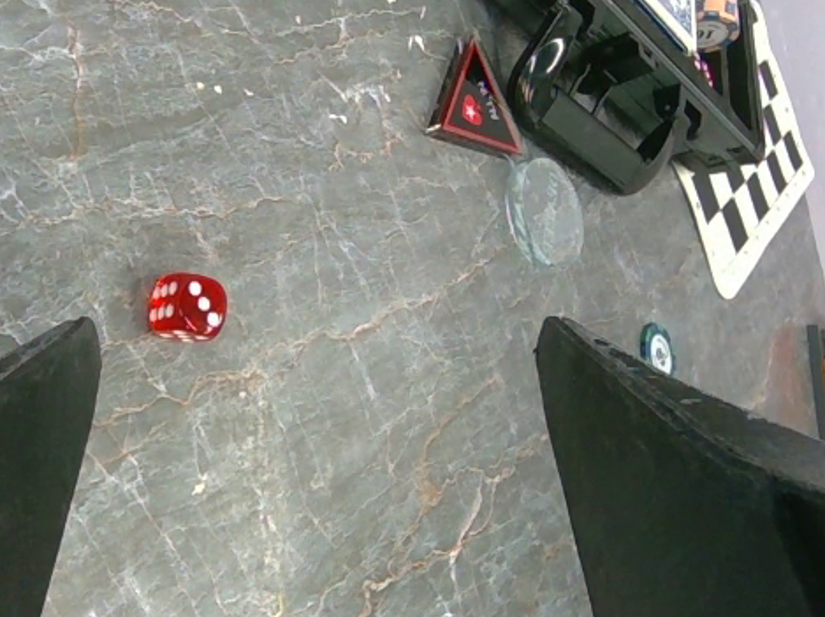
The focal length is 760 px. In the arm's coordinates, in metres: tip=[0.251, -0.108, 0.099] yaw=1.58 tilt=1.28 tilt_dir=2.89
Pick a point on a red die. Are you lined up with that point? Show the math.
Red die: at (187, 299)
Going straight down, the gripper lands at: (102, 380)
Error right in the picture ~ 0.015 m
Error up in the picture ~ 0.023 m
Picture right, in the arm's axes = (cos(yaw), sin(yaw)) = (cos(1.58), sin(1.58)) = (-0.009, 1.000)
Picture up, in the arm's axes = (-sin(yaw), cos(yaw)) = (-1.000, -0.009)
Move = error right * picture right + error up * picture up = 0.015 * (-0.009, 1.000) + 0.023 * (-1.000, -0.009) = (-0.023, 0.015) m
Target = tip + move = (0.251, -0.108) + (-0.023, 0.015) = (0.228, -0.093) m
Length of the move = sqrt((-0.023)**2 + 0.015**2) = 0.027 m
Lined up (within 0.02 m)? 0.027 >= 0.02, so no
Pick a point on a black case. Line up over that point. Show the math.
Black case: at (602, 69)
Going straight down, the gripper lands at: (102, 380)
Error right in the picture ~ 0.255 m
Error up in the picture ~ 0.182 m
Picture right, in the arm's axes = (cos(yaw), sin(yaw)) = (cos(1.58), sin(1.58)) = (-0.009, 1.000)
Picture up, in the arm's axes = (-sin(yaw), cos(yaw)) = (-1.000, -0.009)
Move = error right * picture right + error up * picture up = 0.255 * (-0.009, 1.000) + 0.182 * (-1.000, -0.009) = (-0.184, 0.253) m
Target = tip + move = (0.251, -0.108) + (-0.184, 0.253) = (0.067, 0.145) m
Length of the move = sqrt((-0.184)**2 + 0.253**2) = 0.313 m
Lined up before moving (within 0.02 m)? 0.313 >= 0.02, so no
